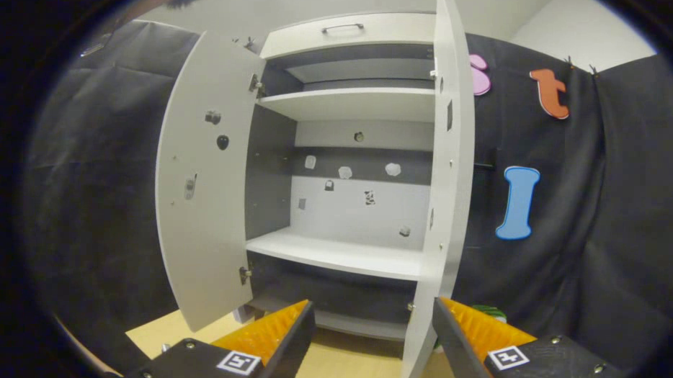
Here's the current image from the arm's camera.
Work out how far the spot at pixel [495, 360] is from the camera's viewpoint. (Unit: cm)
4.8 cm
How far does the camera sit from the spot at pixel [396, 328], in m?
0.549 m
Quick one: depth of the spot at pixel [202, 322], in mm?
402 mm
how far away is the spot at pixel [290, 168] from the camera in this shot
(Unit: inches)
31.2 in
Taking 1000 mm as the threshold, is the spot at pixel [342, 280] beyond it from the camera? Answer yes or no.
No
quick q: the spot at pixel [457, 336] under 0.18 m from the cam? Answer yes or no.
Yes
